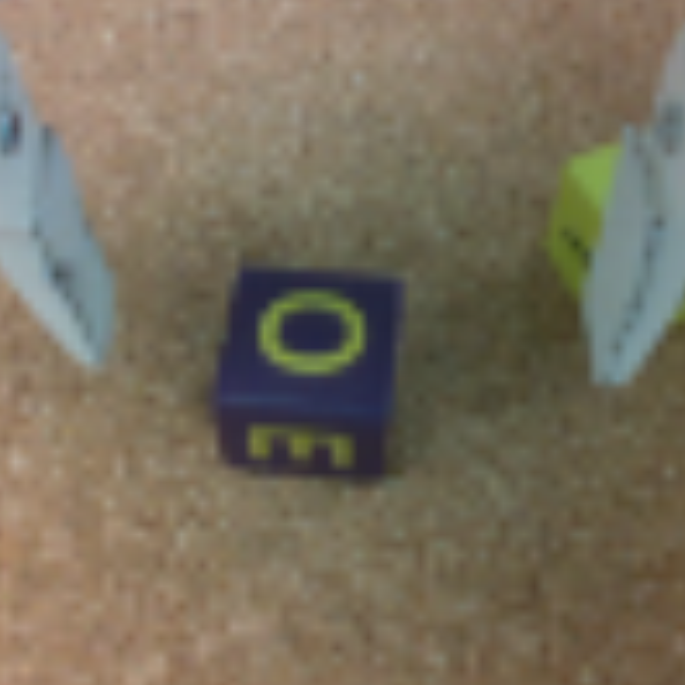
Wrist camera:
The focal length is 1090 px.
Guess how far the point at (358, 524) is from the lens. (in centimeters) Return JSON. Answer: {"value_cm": 23.5}
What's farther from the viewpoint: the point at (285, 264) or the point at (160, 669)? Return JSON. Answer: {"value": "point at (285, 264)"}
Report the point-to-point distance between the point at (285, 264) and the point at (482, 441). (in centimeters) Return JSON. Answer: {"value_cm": 6.6}
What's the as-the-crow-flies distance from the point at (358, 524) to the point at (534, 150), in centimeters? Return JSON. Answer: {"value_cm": 11.6}
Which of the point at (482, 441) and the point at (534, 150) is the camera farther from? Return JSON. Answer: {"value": "point at (534, 150)"}
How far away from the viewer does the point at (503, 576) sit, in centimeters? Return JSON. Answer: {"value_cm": 22.9}
